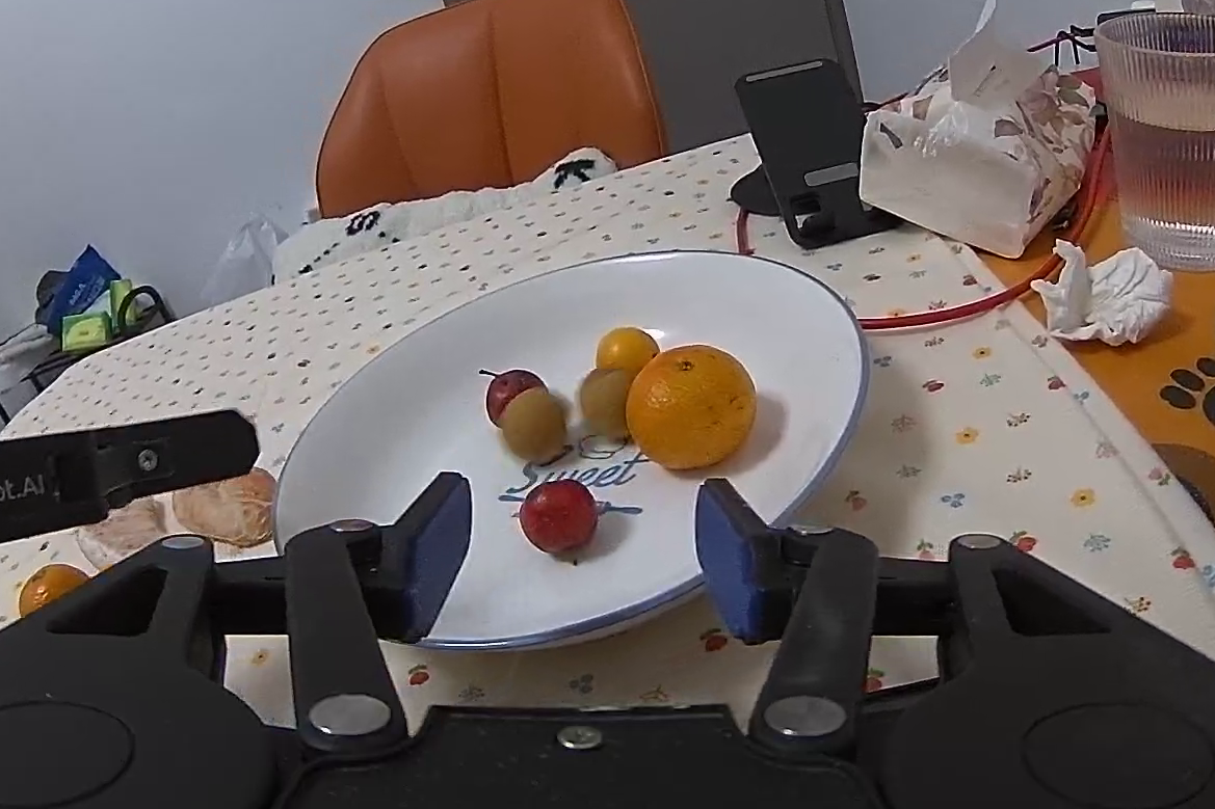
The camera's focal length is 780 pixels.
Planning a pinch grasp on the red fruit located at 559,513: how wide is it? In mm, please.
23 mm
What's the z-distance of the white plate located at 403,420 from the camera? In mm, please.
307 mm
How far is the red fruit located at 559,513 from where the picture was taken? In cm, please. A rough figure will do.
23 cm
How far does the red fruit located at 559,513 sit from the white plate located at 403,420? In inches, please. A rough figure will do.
4 in
